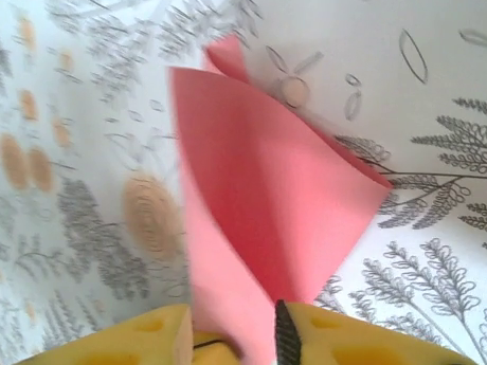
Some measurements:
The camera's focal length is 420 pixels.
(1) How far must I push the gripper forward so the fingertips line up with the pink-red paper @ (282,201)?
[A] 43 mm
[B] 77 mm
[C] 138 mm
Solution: [A]
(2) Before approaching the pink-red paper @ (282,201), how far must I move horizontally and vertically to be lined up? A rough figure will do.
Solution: Right: 15 mm, then up: 6 mm.
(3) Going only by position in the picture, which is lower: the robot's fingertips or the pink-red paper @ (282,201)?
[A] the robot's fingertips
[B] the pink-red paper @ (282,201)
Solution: [A]
